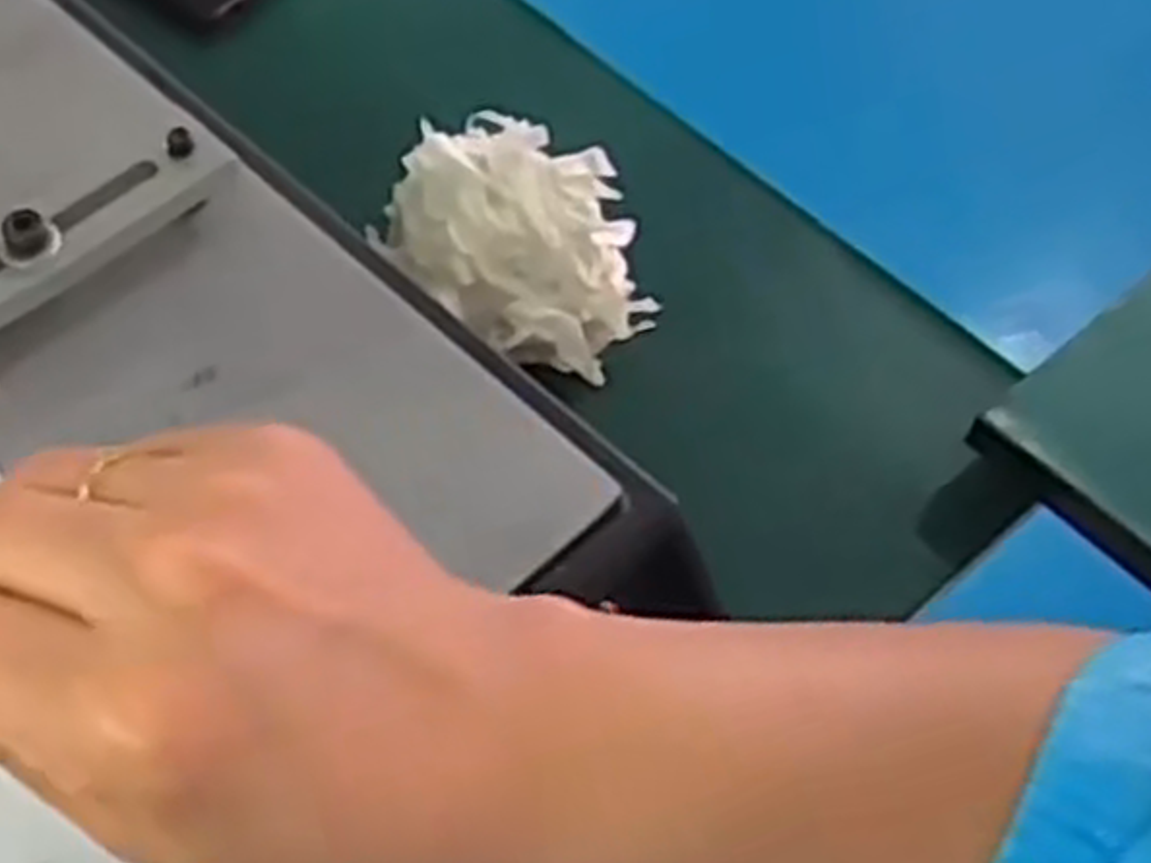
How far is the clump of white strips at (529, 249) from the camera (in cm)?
52.3
